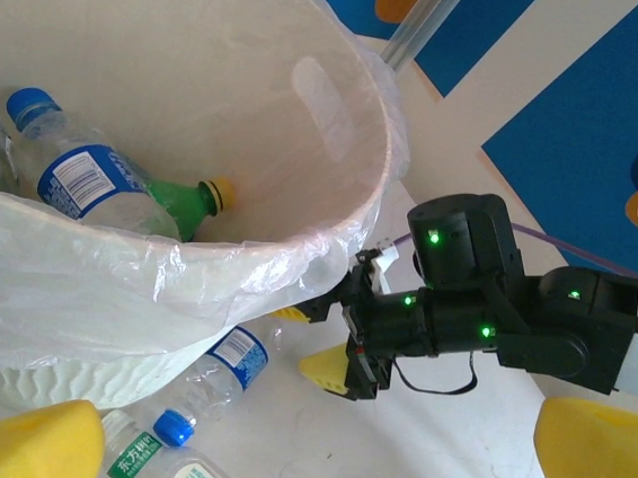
Operator: In the direction the gripper is pointing, how far off is the blue-labelled bottle at (79, 179)? Answer in m. Round it.
Robot: 0.20 m in the pointing direction.
Operator: Is the gripper more to the left than the blue-labelled bottle at (79, 179) is? Yes or no?
Robot: no
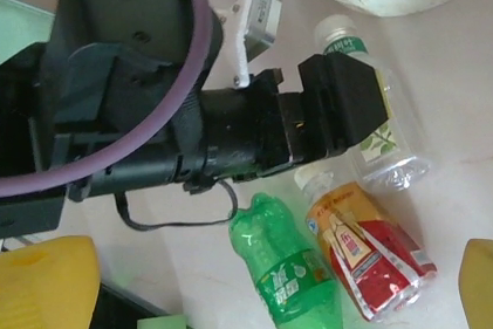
Operator: In the direction the gripper is pointing, how far off is the green bottle at (293, 278)? Answer in m. Round it.
Robot: 0.19 m in the pointing direction.
Operator: Is the gripper more to the left than the green bottle at (293, 278) is? Yes or no?
Robot: yes
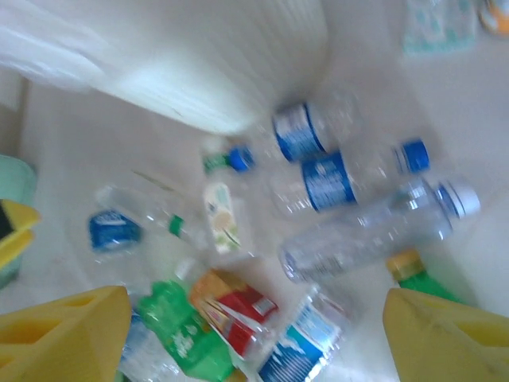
Operator: In the direction the gripper is pointing, how far off is the blue cap? Answer in m. Round it.
Robot: 0.20 m in the pointing direction.
Operator: Is the gripper more to the left than the blue cap is? Yes or no?
Robot: yes
